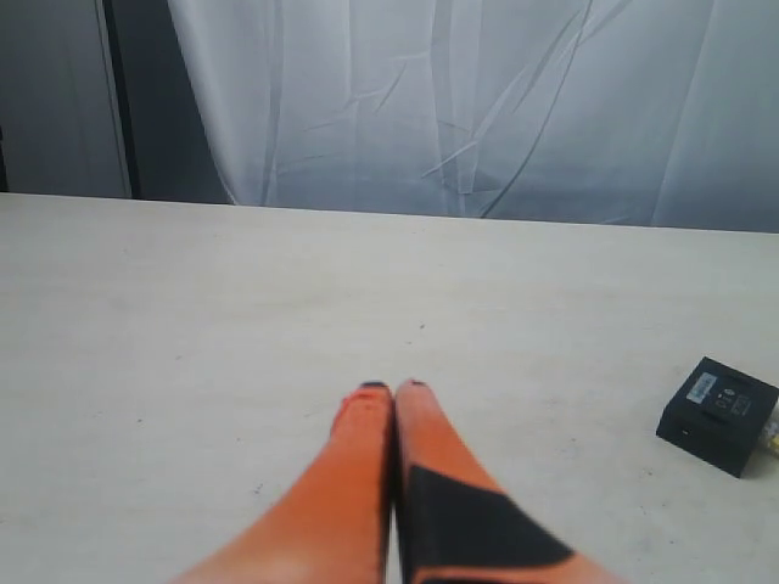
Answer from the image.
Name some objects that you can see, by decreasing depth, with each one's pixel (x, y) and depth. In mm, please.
1. translucent plastic sheet: [599, 111], 754 mm
2. yellow object: [769, 438], 397 mm
3. black box: [718, 415], 390 mm

